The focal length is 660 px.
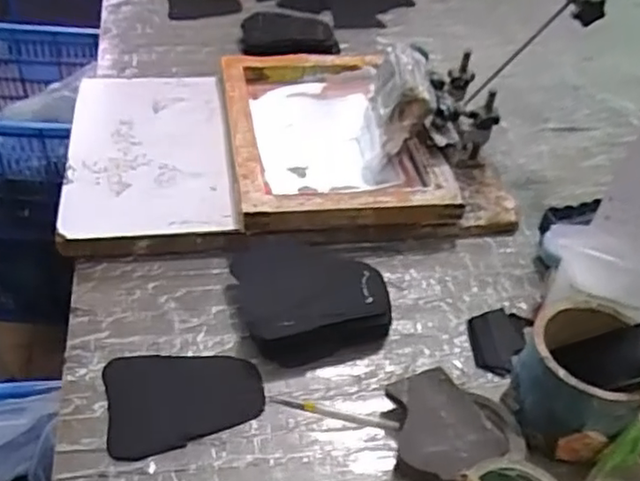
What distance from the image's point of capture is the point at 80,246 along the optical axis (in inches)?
28.46

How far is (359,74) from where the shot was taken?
0.994m

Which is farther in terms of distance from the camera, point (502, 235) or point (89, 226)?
point (502, 235)

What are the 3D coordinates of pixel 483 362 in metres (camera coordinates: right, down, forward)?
(0.167, 0.125, 0.687)

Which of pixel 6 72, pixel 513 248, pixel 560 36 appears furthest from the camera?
pixel 6 72

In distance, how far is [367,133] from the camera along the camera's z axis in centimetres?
89.5

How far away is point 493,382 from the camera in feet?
2.197

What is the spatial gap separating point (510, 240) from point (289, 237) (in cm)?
27.9

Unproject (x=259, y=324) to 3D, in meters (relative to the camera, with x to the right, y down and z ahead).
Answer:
(-0.060, 0.084, 0.656)

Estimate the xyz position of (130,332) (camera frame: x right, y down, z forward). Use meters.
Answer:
(-0.196, 0.094, 0.673)

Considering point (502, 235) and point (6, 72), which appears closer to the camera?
point (502, 235)

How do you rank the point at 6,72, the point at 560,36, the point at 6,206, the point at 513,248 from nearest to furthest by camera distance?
1. the point at 513,248
2. the point at 560,36
3. the point at 6,206
4. the point at 6,72

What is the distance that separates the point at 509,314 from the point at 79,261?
1.581 ft

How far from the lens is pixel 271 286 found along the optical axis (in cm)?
72.5

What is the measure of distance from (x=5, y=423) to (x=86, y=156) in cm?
33.4

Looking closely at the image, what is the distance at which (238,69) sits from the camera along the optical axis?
3.178ft

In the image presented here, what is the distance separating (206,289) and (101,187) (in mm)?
194

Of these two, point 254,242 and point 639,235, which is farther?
point 254,242

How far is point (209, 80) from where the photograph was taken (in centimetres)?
98.1

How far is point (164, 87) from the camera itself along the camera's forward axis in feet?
3.141

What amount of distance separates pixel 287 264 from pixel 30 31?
3.454 feet

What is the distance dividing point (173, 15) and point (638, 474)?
100.8cm

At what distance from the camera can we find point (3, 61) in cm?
149.8
